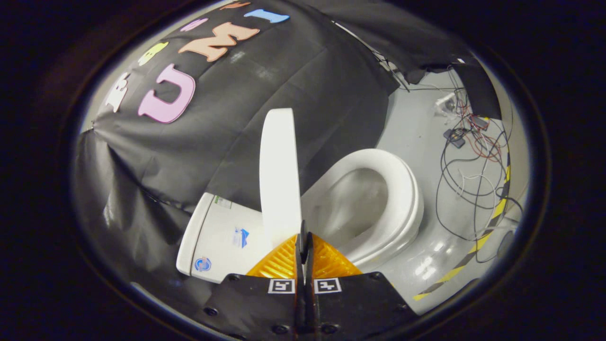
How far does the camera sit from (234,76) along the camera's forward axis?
472mm

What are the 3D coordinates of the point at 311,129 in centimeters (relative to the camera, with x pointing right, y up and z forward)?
(2.2, 24.7, 67.9)

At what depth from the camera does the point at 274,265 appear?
89 millimetres

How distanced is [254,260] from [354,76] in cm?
101.7

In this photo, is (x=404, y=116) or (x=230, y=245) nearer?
(x=230, y=245)

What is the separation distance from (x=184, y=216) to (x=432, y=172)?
1109 mm

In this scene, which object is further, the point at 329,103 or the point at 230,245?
the point at 329,103

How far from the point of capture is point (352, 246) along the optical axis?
10.71 inches

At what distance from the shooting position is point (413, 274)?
0.357 meters

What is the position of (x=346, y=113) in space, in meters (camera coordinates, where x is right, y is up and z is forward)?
(0.200, 0.365, 0.704)

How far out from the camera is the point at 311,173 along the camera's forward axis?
765 mm

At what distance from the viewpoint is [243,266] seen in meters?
0.308

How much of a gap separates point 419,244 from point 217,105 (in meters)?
1.030

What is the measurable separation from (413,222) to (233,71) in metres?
0.830

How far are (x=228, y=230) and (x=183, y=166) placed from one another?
1.455 feet

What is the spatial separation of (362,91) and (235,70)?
65.2 centimetres

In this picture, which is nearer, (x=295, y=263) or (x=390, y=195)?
(x=295, y=263)

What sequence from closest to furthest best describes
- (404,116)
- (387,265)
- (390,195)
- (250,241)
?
1. (390,195)
2. (250,241)
3. (387,265)
4. (404,116)

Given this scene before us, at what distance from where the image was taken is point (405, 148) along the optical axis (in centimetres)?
69.1

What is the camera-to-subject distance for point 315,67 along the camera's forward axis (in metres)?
0.562

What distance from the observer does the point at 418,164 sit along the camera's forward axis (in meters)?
0.594

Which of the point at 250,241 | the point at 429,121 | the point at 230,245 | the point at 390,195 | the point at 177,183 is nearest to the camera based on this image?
the point at 390,195

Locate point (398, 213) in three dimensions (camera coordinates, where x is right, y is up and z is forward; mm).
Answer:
(160, -73, 231)
